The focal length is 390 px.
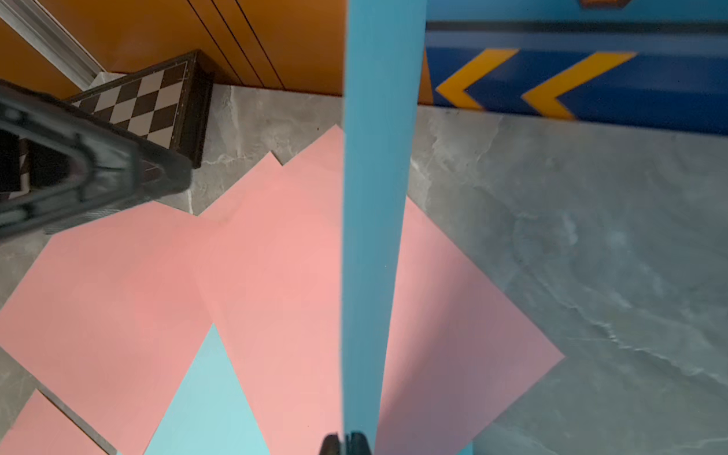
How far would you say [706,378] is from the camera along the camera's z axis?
0.250 meters

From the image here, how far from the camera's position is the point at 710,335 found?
259 mm

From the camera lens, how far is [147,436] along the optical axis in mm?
330

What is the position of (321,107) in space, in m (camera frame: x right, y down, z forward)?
(-0.051, -0.130, 0.452)

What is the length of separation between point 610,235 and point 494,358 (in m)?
0.125

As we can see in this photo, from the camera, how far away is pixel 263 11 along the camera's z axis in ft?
1.354

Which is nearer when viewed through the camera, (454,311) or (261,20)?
(454,311)

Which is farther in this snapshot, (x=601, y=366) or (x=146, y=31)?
(x=146, y=31)

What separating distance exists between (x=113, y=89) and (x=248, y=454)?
49.1cm

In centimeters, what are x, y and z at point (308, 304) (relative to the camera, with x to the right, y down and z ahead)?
(-5.1, 6.5, 34.5)

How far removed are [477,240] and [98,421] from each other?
37.8cm

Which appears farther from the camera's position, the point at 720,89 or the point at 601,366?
the point at 720,89

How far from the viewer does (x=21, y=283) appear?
0.466m

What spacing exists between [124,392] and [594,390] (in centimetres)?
39.3

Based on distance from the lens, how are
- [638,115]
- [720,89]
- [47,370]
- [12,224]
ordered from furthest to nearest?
1. [47,370]
2. [638,115]
3. [720,89]
4. [12,224]

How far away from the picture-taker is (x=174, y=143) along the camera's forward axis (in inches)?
17.24

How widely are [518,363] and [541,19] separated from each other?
0.803 feet

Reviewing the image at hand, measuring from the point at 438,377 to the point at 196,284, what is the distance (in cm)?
25.1

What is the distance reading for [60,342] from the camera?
15.96 inches

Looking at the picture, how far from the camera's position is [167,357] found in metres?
0.360

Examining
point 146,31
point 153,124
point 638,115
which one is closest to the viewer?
point 638,115

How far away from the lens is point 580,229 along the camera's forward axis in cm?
31.2

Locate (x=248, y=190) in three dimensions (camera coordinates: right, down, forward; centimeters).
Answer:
(-13.0, -3.8, 42.6)
